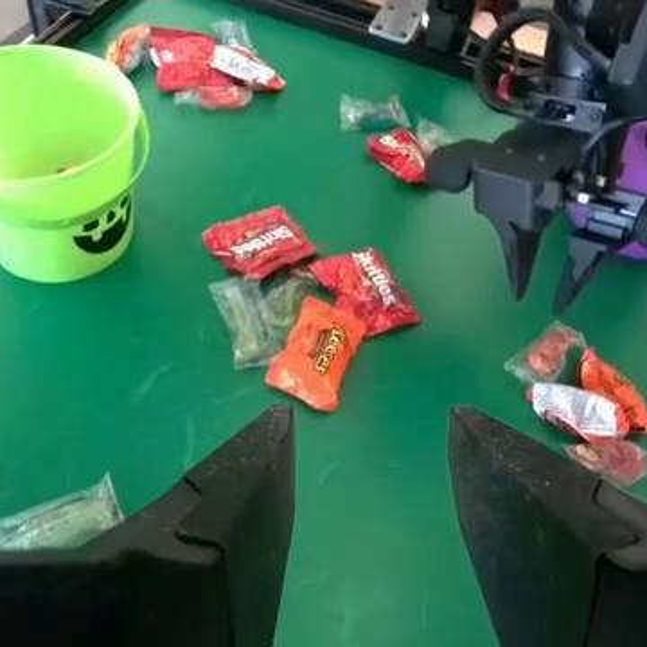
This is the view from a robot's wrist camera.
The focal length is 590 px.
Suppose a robot must pull the pale greenish crinkly-wrapped sweet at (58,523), not push it, so it lines up with the image centre. Which side of the pale greenish crinkly-wrapped sweet should the gripper hold, right or left?
Options: right | left
=> right
If the photo were cut vertically halfway between the orange candy at (310,365) and the pale greenish crinkly-wrapped sweet, would the orange candy at (310,365) be on the left or right piece?
Options: left | right
=> right
Sideways bump of the red candy packet at (257,243) with the gripper: leading edge is left or right, camera view?
Options: right | left
=> left
Nudging the red candy packet at (257,243) sideways with fingers on its right side in the camera's view: away from the gripper or toward the gripper?
Options: toward the gripper | away from the gripper
=> away from the gripper
Zoomed in at the top of this image and scrolling down, which of the red candy packet at (257,243) or the pale greenish crinkly-wrapped sweet comes into view first?
Options: the red candy packet | the pale greenish crinkly-wrapped sweet
=> the red candy packet
